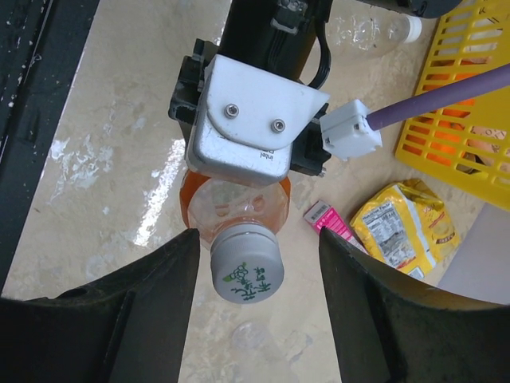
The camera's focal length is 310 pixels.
### Which one's closer to the fingers, the pink packet at 321,215 or the bottle at 237,219?
The bottle

### What distance separates the yellow snack packet at 404,227 from the camera?
19.3 inches

### To center the gripper on the yellow snack packet at 404,227, go left or right?
Right

